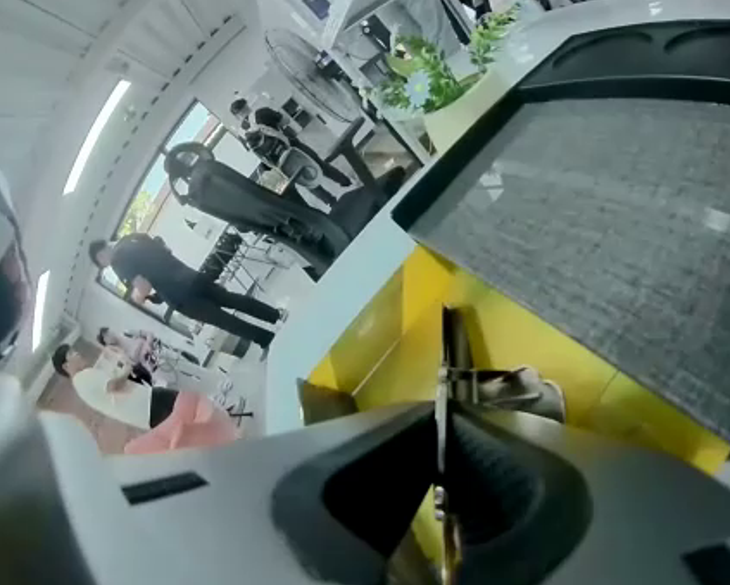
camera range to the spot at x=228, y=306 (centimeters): 228
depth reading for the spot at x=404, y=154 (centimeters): 230
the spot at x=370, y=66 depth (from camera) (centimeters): 296
